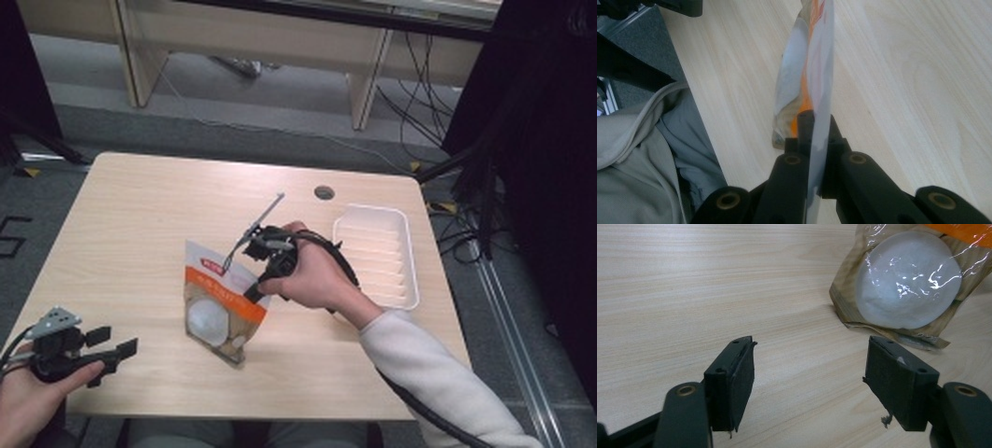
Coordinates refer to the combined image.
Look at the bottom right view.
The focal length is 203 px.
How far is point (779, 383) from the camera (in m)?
0.148
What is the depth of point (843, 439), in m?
0.139
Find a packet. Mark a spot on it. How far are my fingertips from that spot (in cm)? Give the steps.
Where the fingertips would meet: pixel (811, 349), depth: about 11.4 cm
Packet: pixel (906, 280), depth: about 18.1 cm
Ahead = object depth - fingertip depth = 18.1 - 11.4 = 6.7 cm
Right of the fingertips: about 9.1 cm
Down from the fingertips: about -5.7 cm
Total distance = sqrt(ahead^2 + right^2 + down^2) = sqrt(6.7^2 + 9.1^2 + (-5.7)^2) = 12.7 cm
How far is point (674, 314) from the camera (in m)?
0.153
